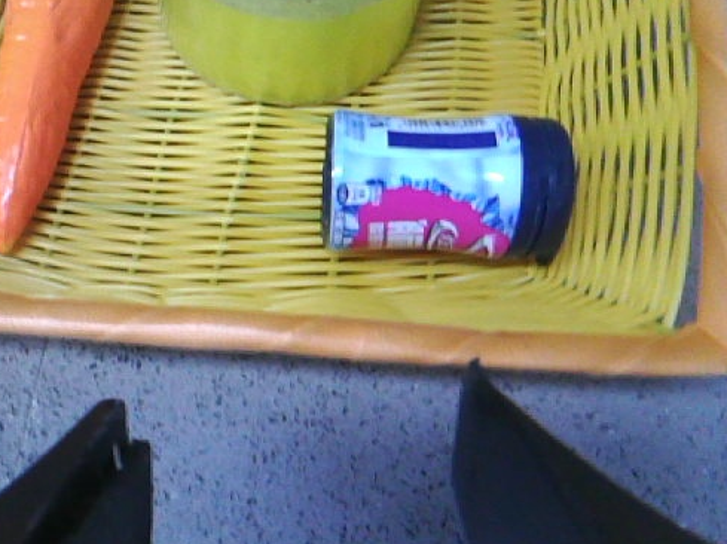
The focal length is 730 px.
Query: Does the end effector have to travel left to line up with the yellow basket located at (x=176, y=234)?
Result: Yes.
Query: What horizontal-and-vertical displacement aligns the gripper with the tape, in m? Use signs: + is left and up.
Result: (0.002, 0.047)
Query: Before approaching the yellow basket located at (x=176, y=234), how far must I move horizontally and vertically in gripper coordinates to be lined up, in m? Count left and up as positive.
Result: (0.044, -0.021)
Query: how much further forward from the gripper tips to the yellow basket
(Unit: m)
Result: 0.161
